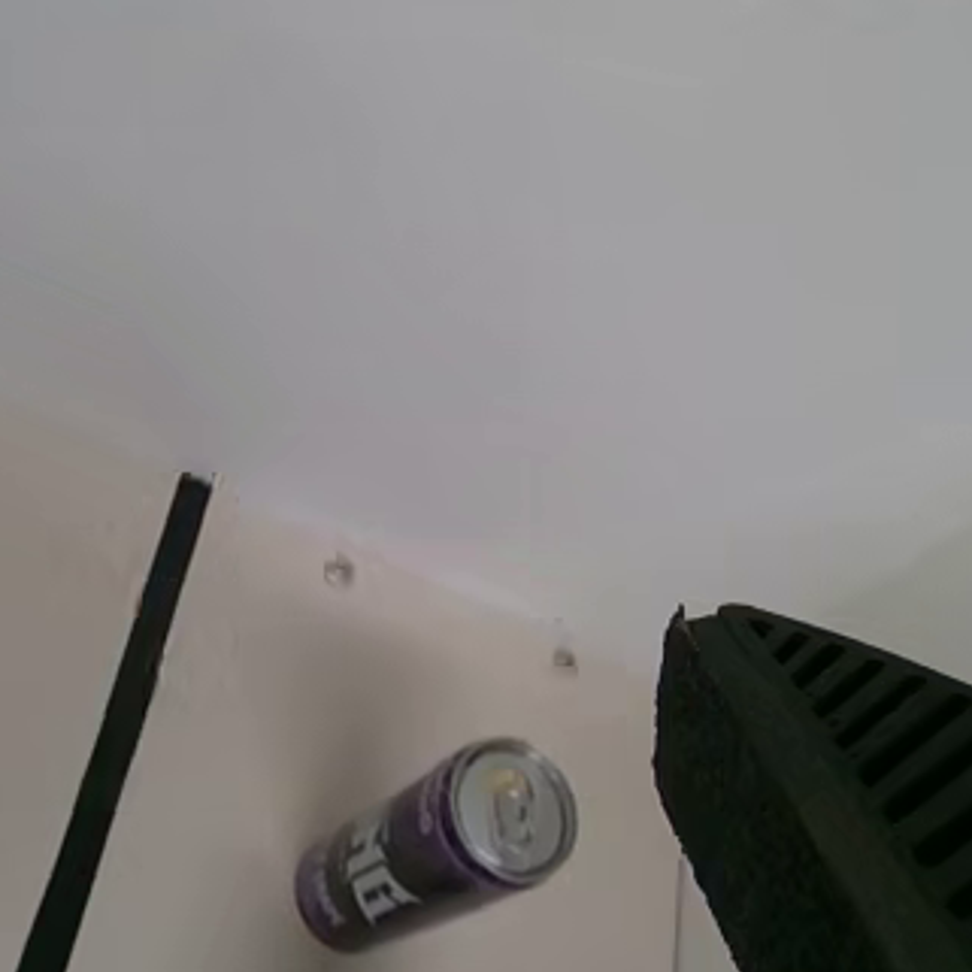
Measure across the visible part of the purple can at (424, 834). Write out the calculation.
Physical size ~ 5.0 cm
Edges: (398, 795), (472, 906)
Apparent size = sqrt((472 - 398)**2 + (906 - 795)**2) = 133 px
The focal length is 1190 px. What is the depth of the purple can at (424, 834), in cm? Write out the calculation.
Depth = focal length * physical size / apparent size = 1190 * 5.0 / 133 = 44.7 cm
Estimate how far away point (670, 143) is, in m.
0.41
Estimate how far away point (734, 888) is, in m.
0.10
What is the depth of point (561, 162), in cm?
42.9
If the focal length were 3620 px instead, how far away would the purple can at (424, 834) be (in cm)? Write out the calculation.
Depth = focal length * physical size / apparent size = 3620 * 5.0 / 133 = 136.1 cm
